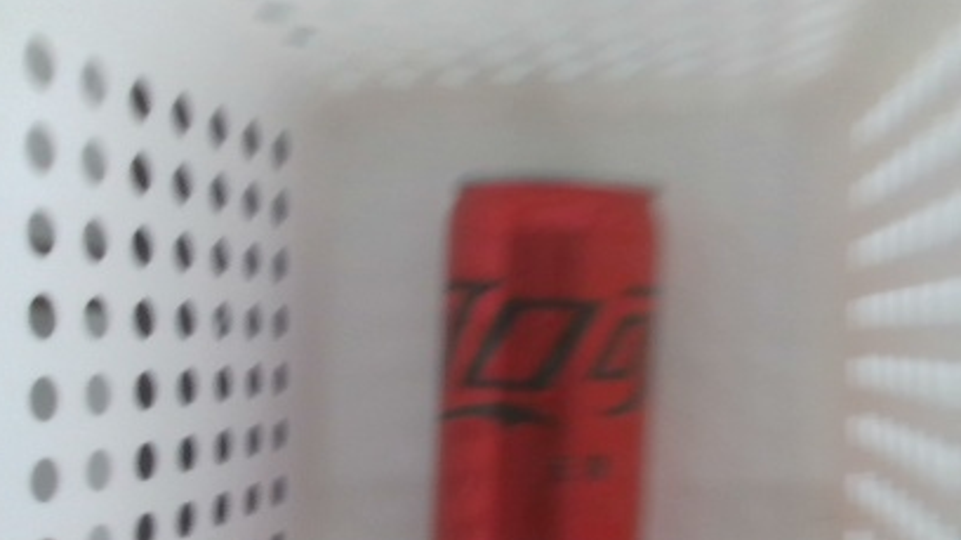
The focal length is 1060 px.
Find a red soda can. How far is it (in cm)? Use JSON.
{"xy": [545, 522], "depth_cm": 22.6}
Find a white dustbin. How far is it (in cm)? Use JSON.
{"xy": [926, 288], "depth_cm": 22.8}
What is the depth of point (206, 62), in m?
0.236
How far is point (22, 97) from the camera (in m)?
0.186
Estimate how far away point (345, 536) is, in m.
0.283
